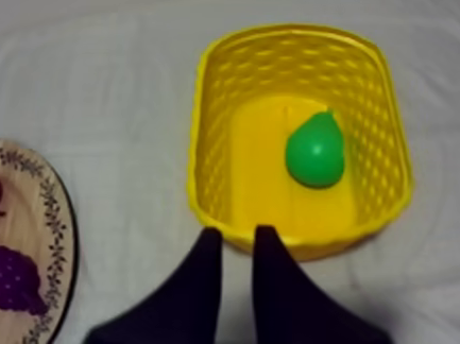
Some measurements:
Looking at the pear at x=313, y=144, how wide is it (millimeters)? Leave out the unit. 55
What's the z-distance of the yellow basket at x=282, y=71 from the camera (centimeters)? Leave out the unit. 44.4
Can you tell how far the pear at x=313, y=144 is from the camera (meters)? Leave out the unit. 0.393
